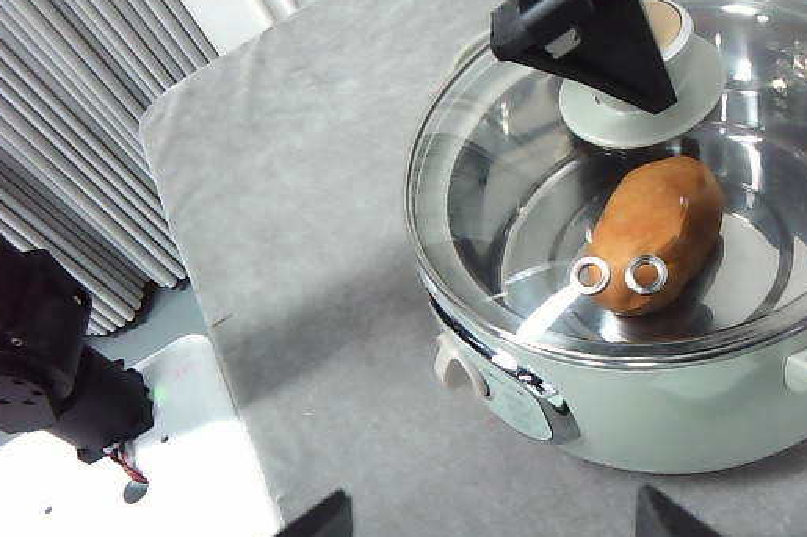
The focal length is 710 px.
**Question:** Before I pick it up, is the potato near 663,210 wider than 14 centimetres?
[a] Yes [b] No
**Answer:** [b] No

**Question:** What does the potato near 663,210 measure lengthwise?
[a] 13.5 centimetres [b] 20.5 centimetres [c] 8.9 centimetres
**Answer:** [c] 8.9 centimetres

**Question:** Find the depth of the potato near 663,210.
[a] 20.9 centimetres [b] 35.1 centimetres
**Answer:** [b] 35.1 centimetres

